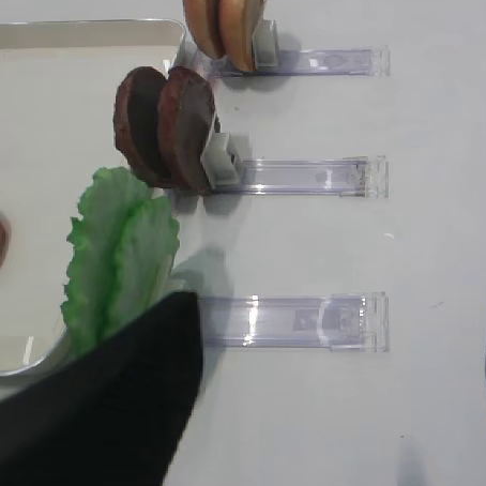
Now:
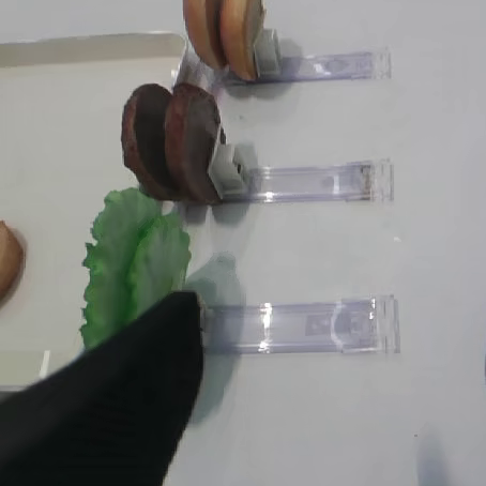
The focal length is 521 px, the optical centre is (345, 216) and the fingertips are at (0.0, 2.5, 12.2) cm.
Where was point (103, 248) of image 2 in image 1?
[89, 225]
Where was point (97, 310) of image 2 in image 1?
[80, 288]
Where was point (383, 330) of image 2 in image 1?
[373, 327]
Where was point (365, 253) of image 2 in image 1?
[357, 249]
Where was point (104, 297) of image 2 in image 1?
[88, 274]
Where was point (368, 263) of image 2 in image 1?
[360, 260]
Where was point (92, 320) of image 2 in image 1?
[74, 297]
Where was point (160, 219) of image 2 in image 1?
[149, 202]
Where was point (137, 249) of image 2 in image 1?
[124, 229]
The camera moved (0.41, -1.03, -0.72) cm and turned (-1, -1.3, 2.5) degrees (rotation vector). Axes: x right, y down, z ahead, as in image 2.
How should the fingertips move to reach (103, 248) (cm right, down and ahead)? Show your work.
Same point in image 1: (89, 225)
Lens distortion: small
With the camera's turn undone = (89, 225) rotated by (1, 1.3, -2.5) degrees = (104, 227)
Parallax in y = 227 − 248 = -21 px
Pixels from centre = 227 − 216 = 11 px
Depth = (focal length × move down − pixels from centre × move ahead) ÷ parallax = (521 × (-1.03) − 11 × (-0.72)) ÷ (-21) = (-536.63 − (-7.92)) ÷ (-21) = -528.71 ÷ (-21) = 25.2 cm
Right of the camera = (x − centre x) × depth ÷ focal length = (103 − 345) × 25.2 ÷ 521 = -11.7 cm
Down from the camera = (y − centre y) × depth ÷ focal length = (248 − 216) × 25.2 ÷ 521 = 1.5 cm
Offset = (right, down, depth) − fingertips = (-11.7, 1.5, 25.2) − (0.0, 2.5, 12.2) = (-11.7, -1.0, 13.0) cm
If I closed now, would that point be between the fingertips? no
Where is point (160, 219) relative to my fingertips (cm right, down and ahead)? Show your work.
Same point in image 1: (149, 202)
Lens distortion: small
With the camera's turn undone = (149, 202) rotated by (1, 1.3, -2.5) degrees = (162, 201)
Parallax in y = 201 − 219 = -18 px
Pixels from centre = 201 − 216 = -15 px
Depth = (focal length × move down − pixels from centre × move ahead) ÷ parallax = (521 × (-1.03) − (-15) × (-0.72)) ÷ (-18) = (-536.63 − 10.8) ÷ (-18) = -547.43 ÷ (-18) = 30.4 cm
Right of the camera = (x − centre x) × depth ÷ focal length = (160 − 345) × 30.4 ÷ 521 = -10.8 cm
Down from the camera = (y − centre y) × depth ÷ focal length = (219 − 216) × 30.4 ÷ 521 = 0.2 cm
Offset = (right, down, depth) − fingertips = (-10.8, 0.2, 30.4) − (0.0, 2.5, 12.2) = (-10.8, -2.3, 18.2) cm
If I closed now, would that point be between the fingertips? no
